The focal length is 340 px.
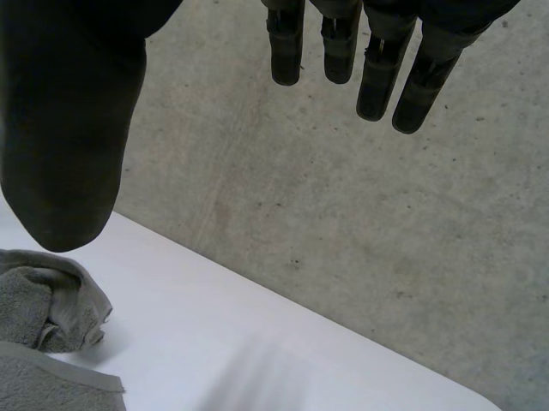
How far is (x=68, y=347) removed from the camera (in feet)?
1.225

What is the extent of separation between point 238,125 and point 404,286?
0.443m

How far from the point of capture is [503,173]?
0.566 metres

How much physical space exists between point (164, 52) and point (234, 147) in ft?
0.823

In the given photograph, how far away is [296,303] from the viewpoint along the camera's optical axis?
0.674m

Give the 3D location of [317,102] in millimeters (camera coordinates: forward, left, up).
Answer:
(631, -86, 188)

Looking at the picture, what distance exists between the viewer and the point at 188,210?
0.720m

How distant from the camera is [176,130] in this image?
708 mm

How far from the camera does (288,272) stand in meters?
0.677

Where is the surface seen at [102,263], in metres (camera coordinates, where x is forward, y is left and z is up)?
(0.558, 0.281, -0.101)

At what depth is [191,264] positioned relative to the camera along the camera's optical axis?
2.192ft

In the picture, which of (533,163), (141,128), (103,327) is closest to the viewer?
(103,327)

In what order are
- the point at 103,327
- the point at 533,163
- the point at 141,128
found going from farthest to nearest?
1. the point at 141,128
2. the point at 533,163
3. the point at 103,327

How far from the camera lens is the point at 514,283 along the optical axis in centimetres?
57.8

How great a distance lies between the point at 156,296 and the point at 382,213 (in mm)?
415

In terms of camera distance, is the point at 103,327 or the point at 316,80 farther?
the point at 316,80

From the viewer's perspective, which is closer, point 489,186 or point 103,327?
point 103,327

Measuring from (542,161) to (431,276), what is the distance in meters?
0.262

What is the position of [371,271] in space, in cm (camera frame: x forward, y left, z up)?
(63.7, -18.9, -13.1)

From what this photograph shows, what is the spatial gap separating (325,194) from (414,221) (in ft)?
0.549

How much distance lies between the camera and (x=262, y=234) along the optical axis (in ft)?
2.243

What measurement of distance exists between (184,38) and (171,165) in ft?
0.859
